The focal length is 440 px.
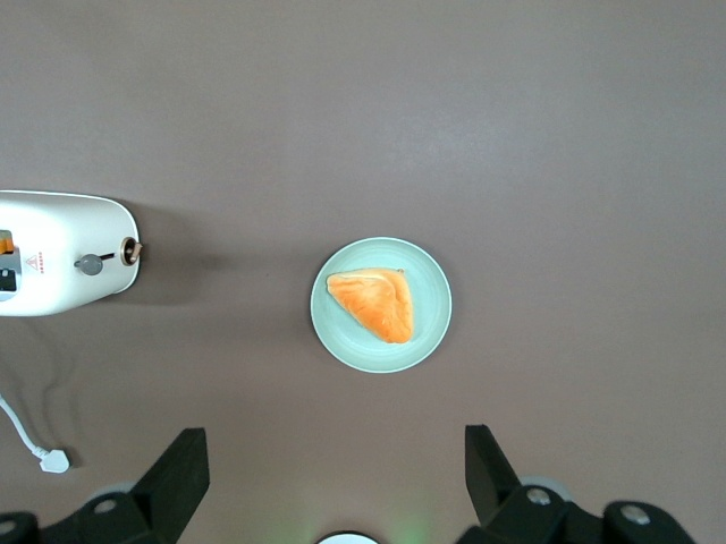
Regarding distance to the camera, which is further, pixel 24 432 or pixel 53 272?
pixel 24 432

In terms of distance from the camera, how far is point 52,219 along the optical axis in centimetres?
47.1

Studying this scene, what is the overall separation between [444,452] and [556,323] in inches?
10.41

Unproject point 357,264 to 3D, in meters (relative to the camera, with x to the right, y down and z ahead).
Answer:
(-0.014, -0.012, 0.618)

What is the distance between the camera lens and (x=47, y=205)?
19.11 inches

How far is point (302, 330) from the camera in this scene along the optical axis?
0.65 metres

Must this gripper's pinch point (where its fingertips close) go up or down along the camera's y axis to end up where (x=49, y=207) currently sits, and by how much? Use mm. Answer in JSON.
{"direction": "up", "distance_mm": 126}

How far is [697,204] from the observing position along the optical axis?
614mm

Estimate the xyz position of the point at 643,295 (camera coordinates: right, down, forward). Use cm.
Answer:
(40.5, 3.3, 63.8)

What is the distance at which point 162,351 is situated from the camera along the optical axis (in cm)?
65.3

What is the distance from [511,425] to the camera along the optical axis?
67.5 centimetres

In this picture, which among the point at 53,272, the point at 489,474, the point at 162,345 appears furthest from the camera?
the point at 162,345

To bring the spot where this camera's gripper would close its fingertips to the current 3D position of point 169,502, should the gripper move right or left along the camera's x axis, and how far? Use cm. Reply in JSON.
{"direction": "left", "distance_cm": 4.1}

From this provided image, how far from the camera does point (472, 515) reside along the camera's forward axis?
2.305 feet

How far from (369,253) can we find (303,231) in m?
0.10

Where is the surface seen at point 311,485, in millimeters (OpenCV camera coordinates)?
(-90, 339, 693)

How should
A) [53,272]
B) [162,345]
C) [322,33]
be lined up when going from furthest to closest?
1. [162,345]
2. [322,33]
3. [53,272]

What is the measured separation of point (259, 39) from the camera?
1.884 ft

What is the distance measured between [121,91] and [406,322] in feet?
1.64

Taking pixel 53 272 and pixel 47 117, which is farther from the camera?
pixel 47 117

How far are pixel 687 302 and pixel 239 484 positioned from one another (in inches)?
29.16

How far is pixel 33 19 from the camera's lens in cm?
57.0

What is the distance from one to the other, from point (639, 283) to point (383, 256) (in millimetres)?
377

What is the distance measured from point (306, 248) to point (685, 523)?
0.75 metres

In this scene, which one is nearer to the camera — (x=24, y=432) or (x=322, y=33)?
(x=322, y=33)

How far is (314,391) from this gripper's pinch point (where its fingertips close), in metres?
0.53

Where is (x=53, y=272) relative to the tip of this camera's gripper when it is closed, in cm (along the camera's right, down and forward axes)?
(-33.1, -5.4, 31.5)
